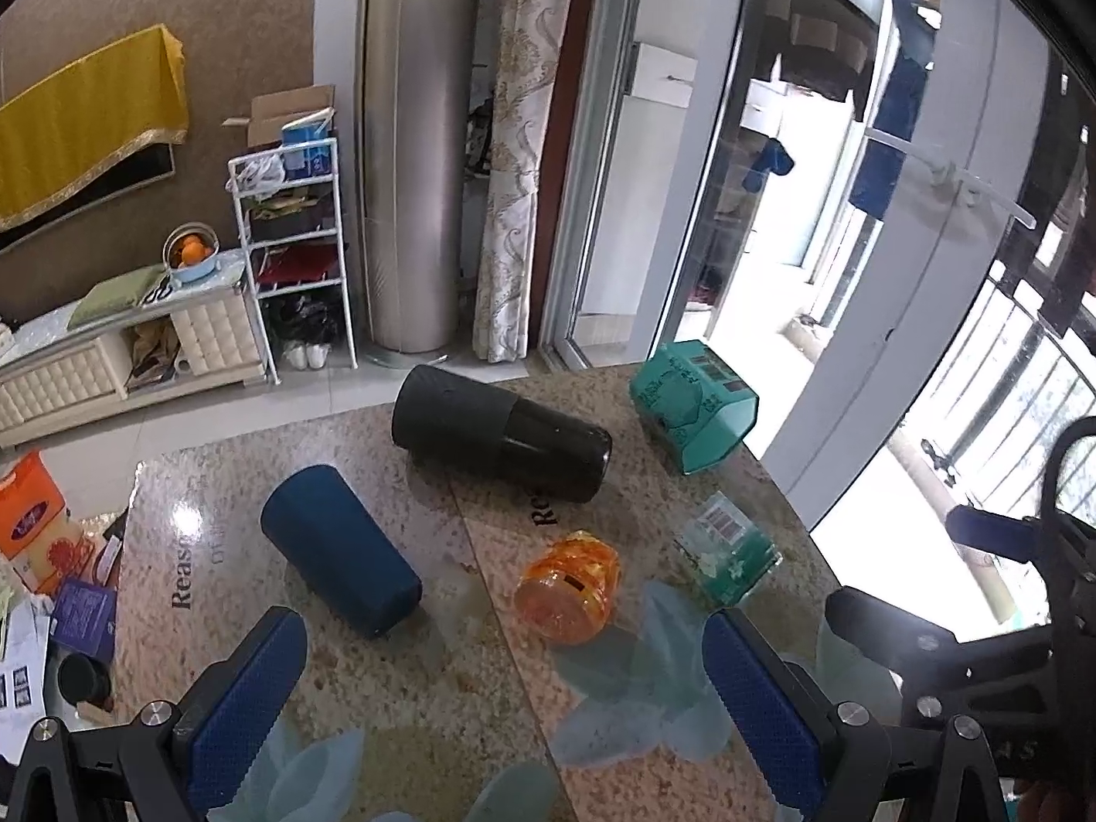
<question>Moving the big black cylindrical flask horizontally to reach the teal hexagonal tin @ <694, 407>: right or left?</question>
<answer>right</answer>
<question>In image coordinates, must the small orange translucent jar move up or down to reach the big black cylindrical flask?</question>
<answer>up</answer>
<question>The teal hexagonal tin @ <694, 407> stays where it is. Does the small orange translucent jar need to move up or down in the image to get there?</question>
<answer>up</answer>
<question>Which way does the dark blue plastic cup have to go in the picture to reach the teal hexagonal tin @ <694, 407>? Up or down?</question>
<answer>up</answer>
<question>Would a person carrying the teal hexagonal tin @ <694, 407> over to the dark blue plastic cup have to move it toward the right or the left side of the photo?</question>
<answer>left</answer>
<question>To bring the small orange translucent jar to the dark blue plastic cup, should the robot move it toward the left or the right side of the image?</question>
<answer>left</answer>
